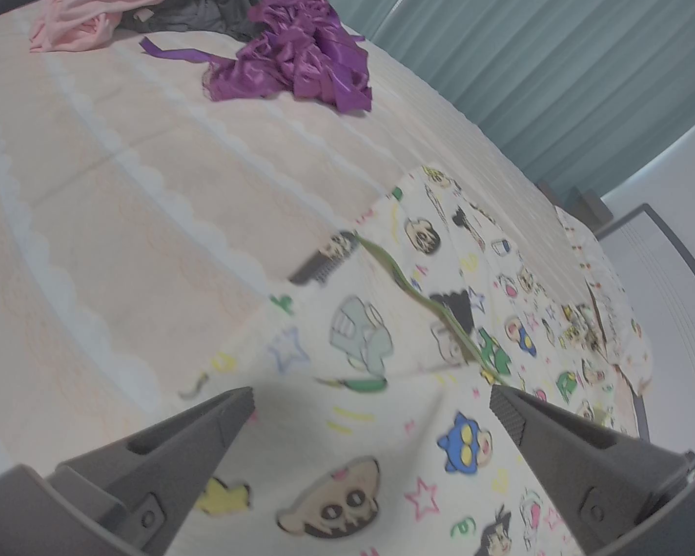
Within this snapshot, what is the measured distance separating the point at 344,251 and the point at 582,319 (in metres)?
0.45

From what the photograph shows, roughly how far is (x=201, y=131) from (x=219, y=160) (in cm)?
3.7

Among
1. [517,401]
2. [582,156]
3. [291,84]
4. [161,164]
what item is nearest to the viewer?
[517,401]

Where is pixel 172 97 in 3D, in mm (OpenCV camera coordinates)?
(-154, -151, 162)

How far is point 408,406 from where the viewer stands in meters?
0.14

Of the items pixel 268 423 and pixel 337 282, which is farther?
pixel 337 282

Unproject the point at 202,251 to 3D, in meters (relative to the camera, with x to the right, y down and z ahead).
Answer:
(-0.077, -0.014, 0.125)

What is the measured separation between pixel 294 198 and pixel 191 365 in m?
0.13

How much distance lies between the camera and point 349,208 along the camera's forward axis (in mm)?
198

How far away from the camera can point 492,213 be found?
14.88 inches

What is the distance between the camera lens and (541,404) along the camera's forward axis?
0.192 ft

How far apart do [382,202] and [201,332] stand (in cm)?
16.0

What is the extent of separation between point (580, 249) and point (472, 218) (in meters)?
0.78

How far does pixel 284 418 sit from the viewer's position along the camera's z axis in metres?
0.10

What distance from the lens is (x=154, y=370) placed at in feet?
0.29

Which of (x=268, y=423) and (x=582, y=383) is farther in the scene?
(x=582, y=383)

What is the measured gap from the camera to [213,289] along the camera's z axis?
11.9cm

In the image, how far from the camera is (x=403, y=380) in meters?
0.14

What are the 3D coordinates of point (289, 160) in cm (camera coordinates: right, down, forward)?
(-4.9, -9.7, 19.5)

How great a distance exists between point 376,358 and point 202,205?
0.14 m

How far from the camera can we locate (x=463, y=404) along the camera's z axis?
0.15m

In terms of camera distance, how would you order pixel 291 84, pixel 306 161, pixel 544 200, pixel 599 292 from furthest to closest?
pixel 544 200, pixel 599 292, pixel 291 84, pixel 306 161

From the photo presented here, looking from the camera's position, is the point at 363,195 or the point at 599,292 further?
the point at 599,292
